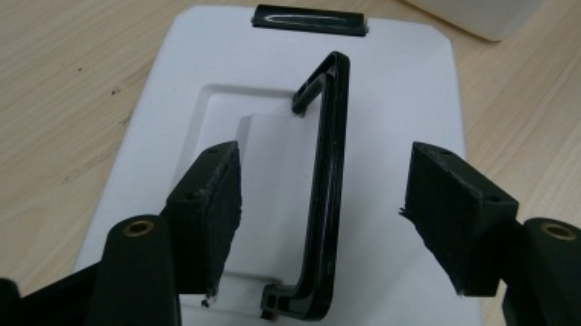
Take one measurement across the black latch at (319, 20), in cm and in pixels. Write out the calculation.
Real size: about 6.9 cm
Edges: (254, 15), (366, 25)
Size in pixels = sqrt((366 - 254)^2 + (25 - 15)^2) = 112 px
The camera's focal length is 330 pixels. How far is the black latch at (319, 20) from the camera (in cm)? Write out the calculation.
Depth = focal length * real size / size in pixels = 330 * 6.9 / 112 = 20.3 cm
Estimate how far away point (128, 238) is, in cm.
6.4
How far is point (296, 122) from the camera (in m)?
0.17
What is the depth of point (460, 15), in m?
0.22
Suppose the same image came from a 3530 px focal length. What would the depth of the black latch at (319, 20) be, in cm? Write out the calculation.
Depth = focal length * real size / size in pixels = 3530 * 6.9 / 112 = 217.5 cm
